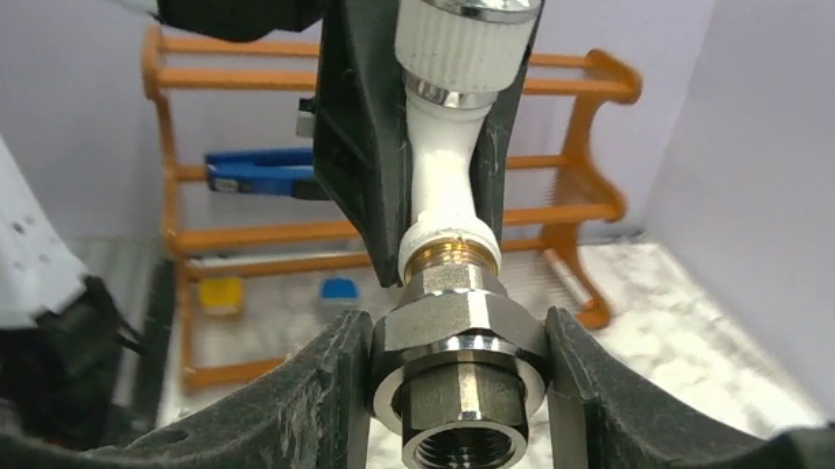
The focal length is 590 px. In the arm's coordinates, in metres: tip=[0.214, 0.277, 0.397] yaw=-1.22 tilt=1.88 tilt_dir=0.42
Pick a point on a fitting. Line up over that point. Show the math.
Fitting: at (459, 364)
Going straight down, the gripper lands at: (460, 321)
Offset right in the image ≈ -0.001 m
Offset up in the image ≈ -0.028 m
Image right, in the arm's axes = (cos(yaw), sin(yaw)) = (cos(-1.22), sin(-1.22)) = (0.344, -0.939)
Image up, in the arm's axes = (-sin(yaw), cos(yaw)) = (0.939, 0.344)
Move = offset right × image right + offset up × image up = -0.001 × (0.344, -0.939) + (-0.028) × (0.939, 0.344) = (-0.027, -0.009) m
Target = tip + move = (0.214, 0.277) + (-0.027, -0.009) = (0.187, 0.268) m
Distance to move = √((-0.027)² + (-0.009)²) = 0.028 m
Lined up already (within 0.02 m)? 0.028 ≥ 0.02, so no
